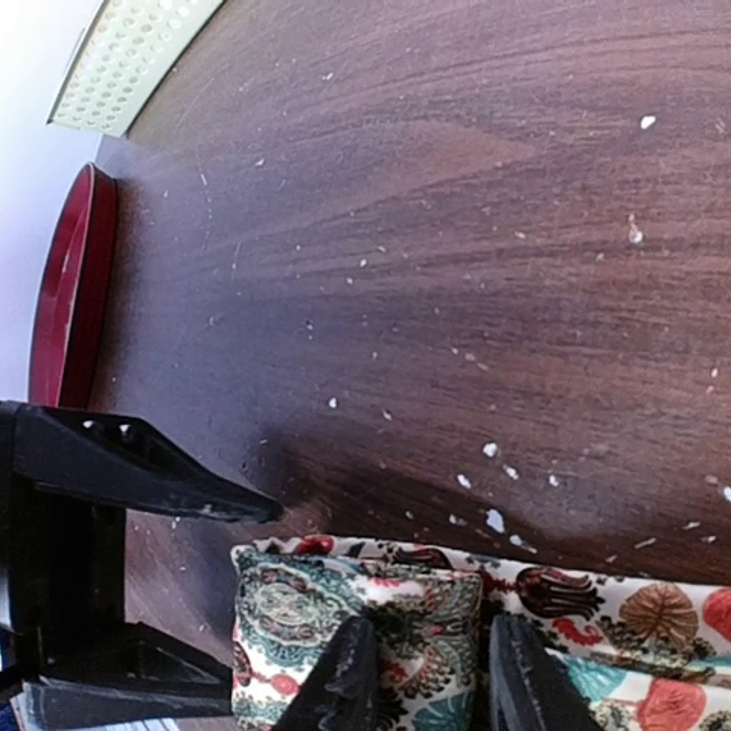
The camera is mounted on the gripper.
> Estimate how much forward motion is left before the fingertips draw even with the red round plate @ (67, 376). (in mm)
232 mm
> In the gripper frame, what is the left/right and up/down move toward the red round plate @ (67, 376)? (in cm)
27 cm left, 5 cm down
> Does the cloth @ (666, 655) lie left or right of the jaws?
Right
